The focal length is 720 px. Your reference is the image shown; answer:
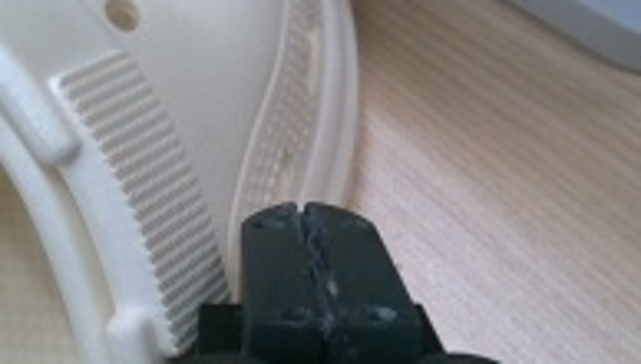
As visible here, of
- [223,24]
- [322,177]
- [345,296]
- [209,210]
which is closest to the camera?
[345,296]

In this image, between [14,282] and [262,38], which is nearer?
[262,38]

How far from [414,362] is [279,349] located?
0.049 feet

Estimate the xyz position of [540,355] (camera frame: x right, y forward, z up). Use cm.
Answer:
(4.4, 14.9, -3.5)

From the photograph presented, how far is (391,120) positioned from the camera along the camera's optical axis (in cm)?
17.9

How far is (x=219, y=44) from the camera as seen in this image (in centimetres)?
13.3

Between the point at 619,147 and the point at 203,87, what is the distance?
3.84 inches

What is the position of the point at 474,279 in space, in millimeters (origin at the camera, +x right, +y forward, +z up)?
(33, 158, -21)

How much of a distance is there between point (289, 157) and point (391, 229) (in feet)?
0.110

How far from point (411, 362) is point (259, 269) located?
22 millimetres

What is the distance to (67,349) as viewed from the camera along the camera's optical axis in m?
0.162

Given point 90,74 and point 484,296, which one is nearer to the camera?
point 90,74

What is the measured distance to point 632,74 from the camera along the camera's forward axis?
17.6cm

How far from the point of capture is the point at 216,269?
10.2 centimetres

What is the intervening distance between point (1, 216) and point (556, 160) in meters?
0.132

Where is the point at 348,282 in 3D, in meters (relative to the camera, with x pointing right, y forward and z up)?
(0.003, 0.087, -0.012)

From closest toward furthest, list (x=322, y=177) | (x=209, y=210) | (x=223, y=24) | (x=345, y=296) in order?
(x=345, y=296), (x=209, y=210), (x=223, y=24), (x=322, y=177)

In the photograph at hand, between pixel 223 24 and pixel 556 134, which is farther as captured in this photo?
pixel 556 134

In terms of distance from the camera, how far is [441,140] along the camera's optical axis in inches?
6.86

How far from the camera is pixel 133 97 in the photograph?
0.310 ft

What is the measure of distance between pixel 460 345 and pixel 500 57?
0.073 m

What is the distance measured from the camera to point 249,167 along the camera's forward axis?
0.130m

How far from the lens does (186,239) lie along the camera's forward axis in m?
0.096
